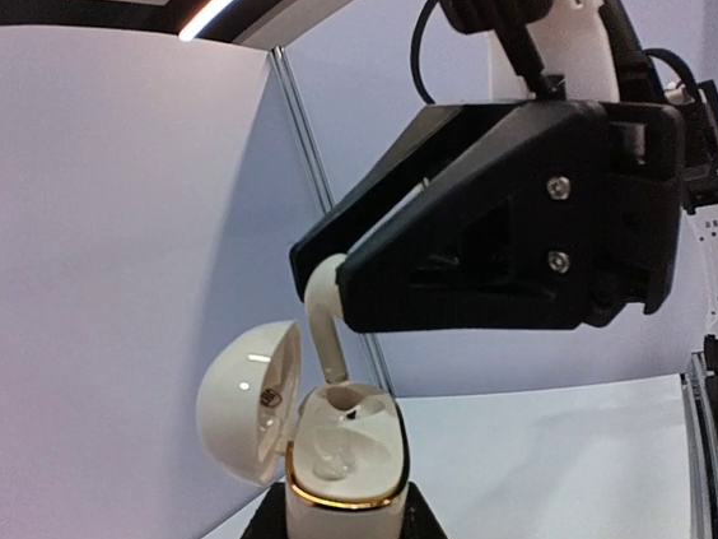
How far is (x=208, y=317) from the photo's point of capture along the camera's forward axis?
74.0 cm

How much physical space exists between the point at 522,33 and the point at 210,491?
0.773 metres

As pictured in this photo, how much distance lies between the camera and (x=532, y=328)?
116 millimetres

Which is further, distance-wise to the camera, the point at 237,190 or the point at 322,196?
the point at 322,196

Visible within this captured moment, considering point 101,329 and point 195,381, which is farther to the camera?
point 195,381

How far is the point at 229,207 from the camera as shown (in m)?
0.828

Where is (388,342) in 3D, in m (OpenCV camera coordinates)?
(0.074, 0.179, 1.061)

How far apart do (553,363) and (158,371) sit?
75.4 centimetres

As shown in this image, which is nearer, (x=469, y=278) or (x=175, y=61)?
(x=469, y=278)

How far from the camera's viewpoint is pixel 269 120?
0.966 meters

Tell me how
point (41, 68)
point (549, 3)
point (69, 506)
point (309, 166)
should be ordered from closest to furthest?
point (549, 3) → point (69, 506) → point (41, 68) → point (309, 166)

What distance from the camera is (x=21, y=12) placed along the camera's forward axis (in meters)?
1.471

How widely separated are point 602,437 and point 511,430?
0.174m

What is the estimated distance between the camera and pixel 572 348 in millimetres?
804

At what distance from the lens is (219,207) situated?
80.7 cm

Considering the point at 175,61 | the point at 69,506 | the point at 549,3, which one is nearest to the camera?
the point at 549,3

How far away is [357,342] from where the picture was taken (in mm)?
1056

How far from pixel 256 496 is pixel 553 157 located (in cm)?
81.3

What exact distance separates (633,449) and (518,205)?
59.6 centimetres

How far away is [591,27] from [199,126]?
821 mm

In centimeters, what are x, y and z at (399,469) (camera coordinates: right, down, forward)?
(0.8, 3.7, 7.5)

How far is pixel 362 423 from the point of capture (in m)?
0.086

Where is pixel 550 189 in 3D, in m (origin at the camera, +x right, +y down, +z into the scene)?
(0.050, -0.021, 0.105)
